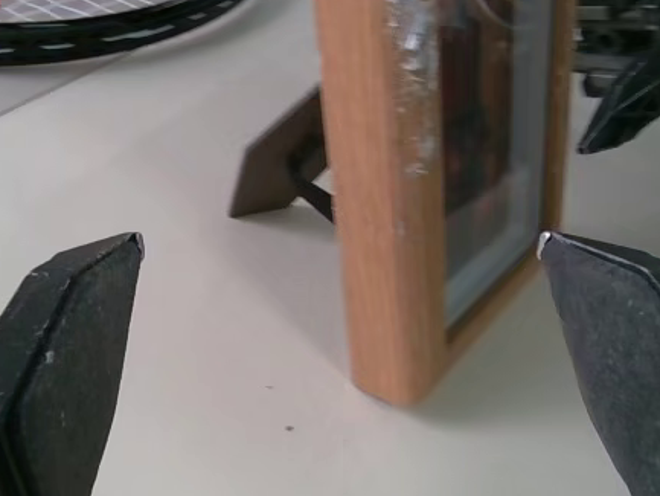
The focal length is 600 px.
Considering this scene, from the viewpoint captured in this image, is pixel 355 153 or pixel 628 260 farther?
pixel 355 153

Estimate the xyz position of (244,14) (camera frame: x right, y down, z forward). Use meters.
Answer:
(-0.051, -0.140, 0.353)

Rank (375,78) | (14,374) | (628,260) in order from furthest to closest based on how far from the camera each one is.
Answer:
(375,78)
(628,260)
(14,374)

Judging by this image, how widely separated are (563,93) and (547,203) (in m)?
0.041

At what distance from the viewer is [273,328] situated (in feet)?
0.671

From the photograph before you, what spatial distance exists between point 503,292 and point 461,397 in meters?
0.045

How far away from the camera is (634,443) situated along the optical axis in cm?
8.0

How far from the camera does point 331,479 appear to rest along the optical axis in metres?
0.173

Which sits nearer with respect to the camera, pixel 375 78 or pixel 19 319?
pixel 19 319

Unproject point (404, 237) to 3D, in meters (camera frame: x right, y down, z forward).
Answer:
(0.020, -0.003, 0.166)

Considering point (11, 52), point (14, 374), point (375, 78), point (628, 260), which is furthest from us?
point (11, 52)

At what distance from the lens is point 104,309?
83 millimetres

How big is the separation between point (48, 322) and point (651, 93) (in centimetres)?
23.1

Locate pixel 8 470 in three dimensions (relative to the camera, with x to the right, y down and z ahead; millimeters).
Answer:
(-33, 23, 60)

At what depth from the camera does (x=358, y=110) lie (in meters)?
0.151

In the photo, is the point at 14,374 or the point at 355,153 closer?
the point at 14,374

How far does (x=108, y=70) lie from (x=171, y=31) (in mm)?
43

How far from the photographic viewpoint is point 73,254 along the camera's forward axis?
8.6 cm

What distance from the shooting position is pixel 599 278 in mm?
89

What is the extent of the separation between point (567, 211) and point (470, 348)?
0.093 meters

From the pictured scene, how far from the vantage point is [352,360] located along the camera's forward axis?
0.195 metres

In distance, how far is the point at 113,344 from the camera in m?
0.087

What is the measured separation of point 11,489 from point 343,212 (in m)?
0.120
